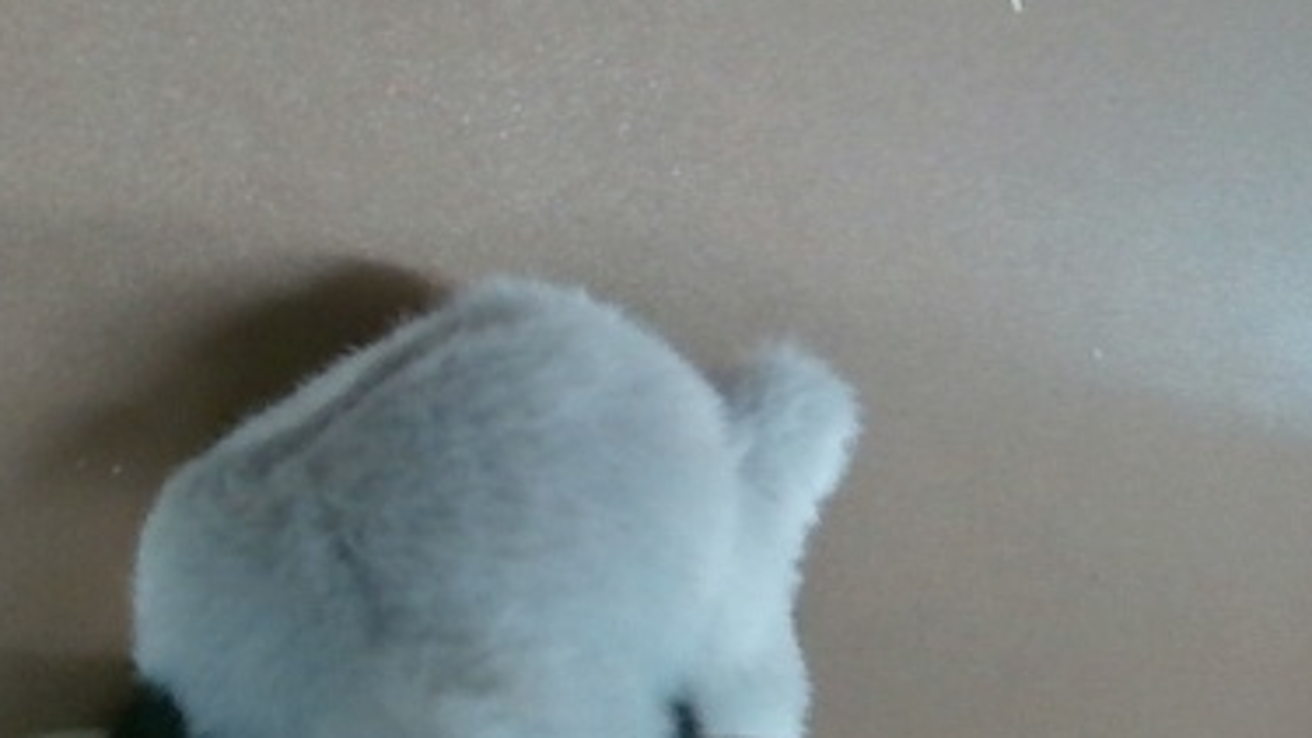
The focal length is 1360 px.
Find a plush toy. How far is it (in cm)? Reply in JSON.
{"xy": [453, 599], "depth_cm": 12.3}
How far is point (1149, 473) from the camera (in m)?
0.252
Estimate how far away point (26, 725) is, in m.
0.160
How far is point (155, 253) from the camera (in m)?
0.161
